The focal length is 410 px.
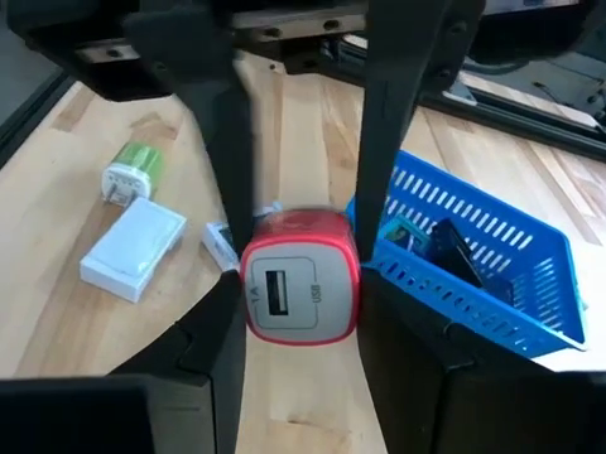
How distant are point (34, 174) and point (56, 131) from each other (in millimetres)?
49

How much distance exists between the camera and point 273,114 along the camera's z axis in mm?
400

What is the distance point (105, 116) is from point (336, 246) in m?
0.286

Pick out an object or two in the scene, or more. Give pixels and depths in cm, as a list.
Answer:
- white block (135, 247): 22.2 cm

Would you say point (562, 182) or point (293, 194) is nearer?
point (293, 194)

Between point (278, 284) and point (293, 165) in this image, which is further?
point (293, 165)

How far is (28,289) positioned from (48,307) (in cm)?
1.5

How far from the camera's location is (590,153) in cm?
60.3

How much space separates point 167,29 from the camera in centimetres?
10.3

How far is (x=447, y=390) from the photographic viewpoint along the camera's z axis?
0.063 metres

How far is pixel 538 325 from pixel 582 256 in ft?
0.745

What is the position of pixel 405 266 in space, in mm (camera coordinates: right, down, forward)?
(57, 22, 238)

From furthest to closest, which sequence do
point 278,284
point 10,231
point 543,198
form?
1. point 543,198
2. point 10,231
3. point 278,284

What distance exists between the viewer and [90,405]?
0.033 metres

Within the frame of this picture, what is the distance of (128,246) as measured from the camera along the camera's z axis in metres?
0.220

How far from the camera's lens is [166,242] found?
23.3cm

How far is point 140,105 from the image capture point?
0.338m

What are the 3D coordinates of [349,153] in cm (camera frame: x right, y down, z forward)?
(4.3, -7.1, 39.7)
